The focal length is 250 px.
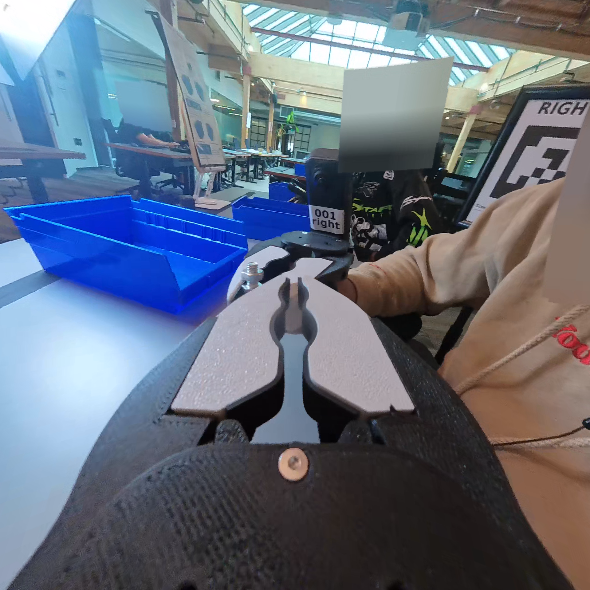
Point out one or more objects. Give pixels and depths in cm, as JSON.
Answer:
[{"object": "silver threaded bolt", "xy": [253, 275], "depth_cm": 16.6}, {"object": "blue plastic bin", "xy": [127, 249], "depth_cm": 32.1}, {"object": "grey table", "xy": [80, 367], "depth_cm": 27.0}]

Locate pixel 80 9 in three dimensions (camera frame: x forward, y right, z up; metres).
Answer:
(3.954, -3.423, 4.562)

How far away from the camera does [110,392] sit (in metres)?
0.250

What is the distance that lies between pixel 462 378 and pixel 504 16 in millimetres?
5994

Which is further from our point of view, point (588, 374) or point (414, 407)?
point (588, 374)

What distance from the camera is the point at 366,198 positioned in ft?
3.360

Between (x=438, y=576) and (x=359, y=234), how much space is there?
113.6cm

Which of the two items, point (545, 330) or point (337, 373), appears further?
point (545, 330)

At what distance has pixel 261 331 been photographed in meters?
0.089

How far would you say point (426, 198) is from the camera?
84.0 cm

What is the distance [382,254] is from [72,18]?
6551 mm

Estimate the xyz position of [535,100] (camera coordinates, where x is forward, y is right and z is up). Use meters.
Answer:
(0.530, 0.516, 0.416)

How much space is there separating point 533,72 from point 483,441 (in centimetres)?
739.7

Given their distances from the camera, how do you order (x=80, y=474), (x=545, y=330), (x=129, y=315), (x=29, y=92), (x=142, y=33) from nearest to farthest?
1. (x=80, y=474)
2. (x=545, y=330)
3. (x=129, y=315)
4. (x=29, y=92)
5. (x=142, y=33)

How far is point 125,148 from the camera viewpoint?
2711 mm

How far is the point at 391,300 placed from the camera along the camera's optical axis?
14.61 inches

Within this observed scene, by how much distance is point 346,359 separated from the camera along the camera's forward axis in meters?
0.078

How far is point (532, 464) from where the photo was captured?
19.1cm
